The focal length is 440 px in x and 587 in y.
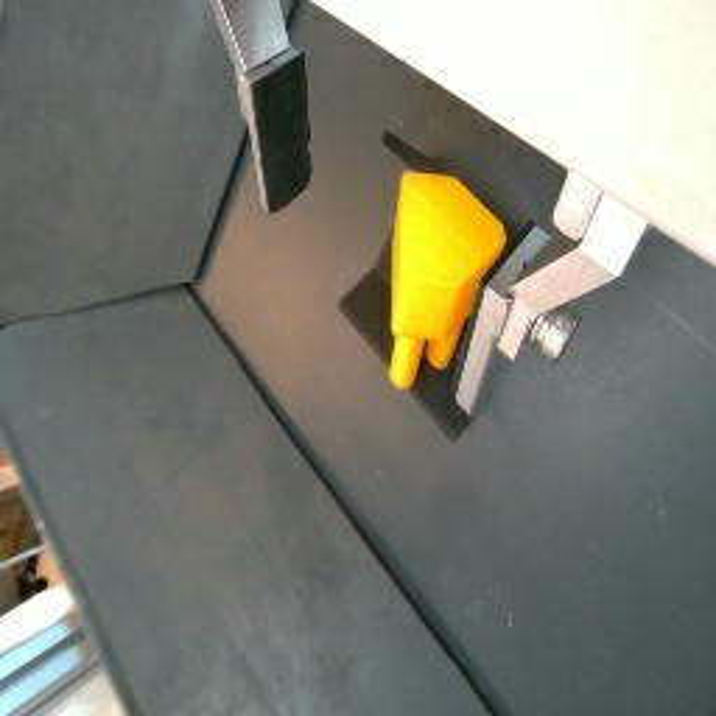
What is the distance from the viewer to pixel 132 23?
37.1 centimetres

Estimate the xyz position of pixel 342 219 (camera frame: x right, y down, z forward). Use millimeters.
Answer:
(-6, -90, 376)

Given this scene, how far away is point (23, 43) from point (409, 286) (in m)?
0.383

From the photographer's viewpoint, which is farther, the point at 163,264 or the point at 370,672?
the point at 163,264

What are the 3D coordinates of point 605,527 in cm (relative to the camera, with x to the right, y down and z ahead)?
(17.3, 8.6, 29.3)

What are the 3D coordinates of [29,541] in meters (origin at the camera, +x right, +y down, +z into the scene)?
(-1.496, 0.642, 2.017)

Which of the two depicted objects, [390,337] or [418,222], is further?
[390,337]

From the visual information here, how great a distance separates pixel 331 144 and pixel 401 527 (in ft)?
0.835

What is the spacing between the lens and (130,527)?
38.9 cm

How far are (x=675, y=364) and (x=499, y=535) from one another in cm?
14.6

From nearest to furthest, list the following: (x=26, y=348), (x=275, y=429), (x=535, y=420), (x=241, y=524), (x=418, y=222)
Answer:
1. (x=418, y=222)
2. (x=535, y=420)
3. (x=241, y=524)
4. (x=275, y=429)
5. (x=26, y=348)

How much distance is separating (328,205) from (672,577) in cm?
32.3

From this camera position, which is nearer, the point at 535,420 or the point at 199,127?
the point at 535,420

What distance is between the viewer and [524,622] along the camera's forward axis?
32.7 cm

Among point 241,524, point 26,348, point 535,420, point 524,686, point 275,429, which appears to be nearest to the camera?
point 535,420

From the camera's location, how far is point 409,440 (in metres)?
0.363

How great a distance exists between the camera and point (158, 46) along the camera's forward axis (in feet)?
1.244

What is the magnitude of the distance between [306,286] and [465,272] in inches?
7.86

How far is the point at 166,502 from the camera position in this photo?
39.6 centimetres

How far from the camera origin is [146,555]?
38.0cm

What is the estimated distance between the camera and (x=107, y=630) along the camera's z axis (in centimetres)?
35.9

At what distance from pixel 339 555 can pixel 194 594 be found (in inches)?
4.96

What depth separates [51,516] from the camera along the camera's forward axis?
39.6 cm
